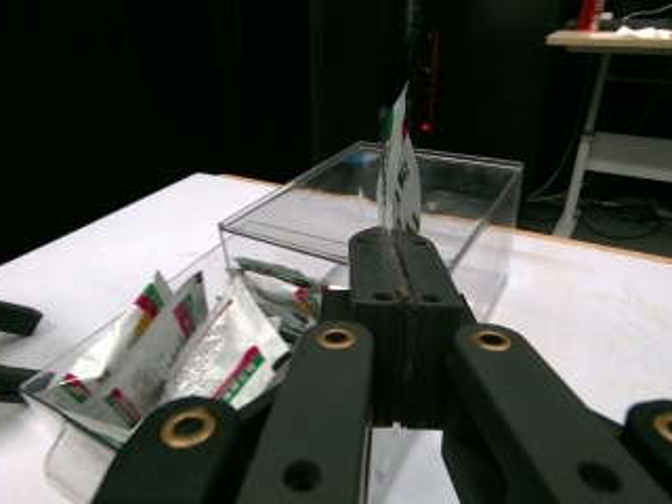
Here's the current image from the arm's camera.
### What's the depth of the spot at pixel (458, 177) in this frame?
About 38.2 centimetres

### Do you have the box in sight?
Yes

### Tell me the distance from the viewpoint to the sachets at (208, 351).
About 23.0 centimetres

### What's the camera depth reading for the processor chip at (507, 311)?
No processor chip in view

